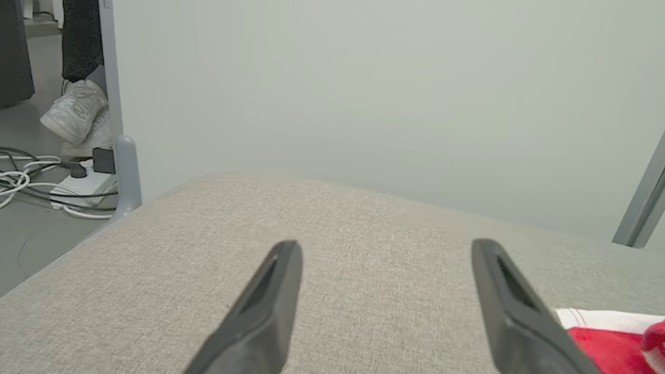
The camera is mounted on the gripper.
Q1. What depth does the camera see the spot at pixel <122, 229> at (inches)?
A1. 15.8 inches

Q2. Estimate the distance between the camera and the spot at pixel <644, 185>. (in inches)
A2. 27.0 inches

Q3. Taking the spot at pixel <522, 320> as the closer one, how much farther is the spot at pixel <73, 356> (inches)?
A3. 7.2 inches

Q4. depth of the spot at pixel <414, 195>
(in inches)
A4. 31.6 inches

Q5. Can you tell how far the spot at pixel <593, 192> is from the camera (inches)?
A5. 27.9 inches

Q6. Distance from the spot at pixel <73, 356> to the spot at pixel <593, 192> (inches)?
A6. 30.1 inches

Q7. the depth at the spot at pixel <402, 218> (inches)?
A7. 17.4 inches

